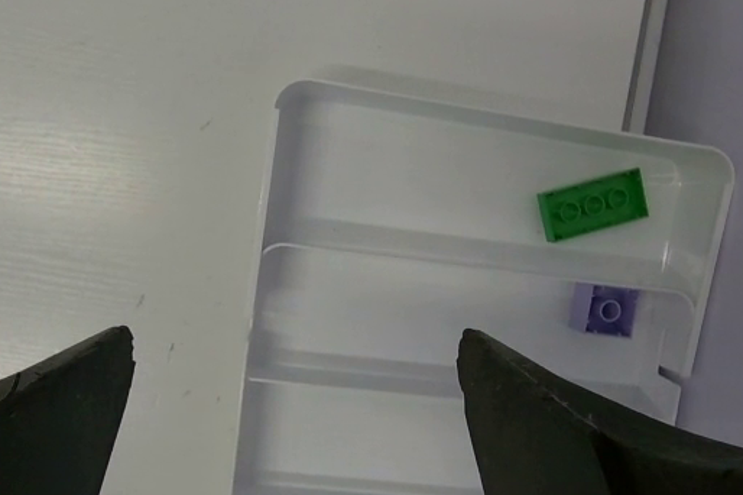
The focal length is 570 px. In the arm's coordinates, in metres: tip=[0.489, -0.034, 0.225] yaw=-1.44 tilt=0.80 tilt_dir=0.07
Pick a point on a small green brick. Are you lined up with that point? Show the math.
Small green brick: pixel (606, 201)
Going straight down, the gripper lands at: (288, 273)
Offset right in the image: about 0.198 m
Offset up in the image: about 0.045 m
Image right, in the arm's axes = (cos(yaw), sin(yaw)) = (cos(-1.44), sin(-1.44)) = (0.130, -0.991)
Image up, in the arm's axes = (-sin(yaw), cos(yaw)) = (0.991, 0.130)
Move = offset right * image right + offset up * image up = 0.198 * (0.130, -0.991) + 0.045 * (0.991, 0.130) = (0.070, -0.190) m
Goal = tip + move = (0.489, -0.034) + (0.070, -0.190) = (0.559, -0.224) m
Distance to move = sqrt(0.070^2 + (-0.190)^2) = 0.202 m
Lined up (within 0.02 m)? 0.202 >= 0.02, so no
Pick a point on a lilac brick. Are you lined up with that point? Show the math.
Lilac brick: pixel (602, 309)
Going straight down, the gripper lands at: (288, 273)
Offset right in the image: about 0.191 m
Offset up in the image: about -0.021 m
Image right, in the arm's axes = (cos(yaw), sin(yaw)) = (cos(-1.44), sin(-1.44)) = (0.130, -0.991)
Image up, in the arm's axes = (-sin(yaw), cos(yaw)) = (0.991, 0.130)
Move = offset right * image right + offset up * image up = 0.191 * (0.130, -0.991) + (-0.021) * (0.991, 0.130) = (0.004, -0.192) m
Goal = tip + move = (0.489, -0.034) + (0.004, -0.192) = (0.493, -0.226) m
Distance to move = sqrt(0.004^2 + (-0.192)^2) = 0.192 m
Lined up (within 0.02 m)? 0.192 >= 0.02, so no
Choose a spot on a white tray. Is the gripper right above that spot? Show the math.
White tray: pixel (404, 230)
Going straight down, the gripper lands at: (288, 273)
Offset right in the image: about 0.072 m
Offset up in the image: about 0.026 m
Image right, in the arm's axes = (cos(yaw), sin(yaw)) = (cos(-1.44), sin(-1.44)) = (0.130, -0.991)
Image up, in the arm's axes = (-sin(yaw), cos(yaw)) = (0.991, 0.130)
Move = offset right * image right + offset up * image up = 0.072 * (0.130, -0.991) + 0.026 * (0.991, 0.130) = (0.035, -0.068) m
Goal = tip + move = (0.489, -0.034) + (0.035, -0.068) = (0.524, -0.102) m
Distance to move = sqrt(0.035^2 + (-0.068)^2) = 0.076 m
Lined up (within 0.02 m)? 0.076 >= 0.02, so no
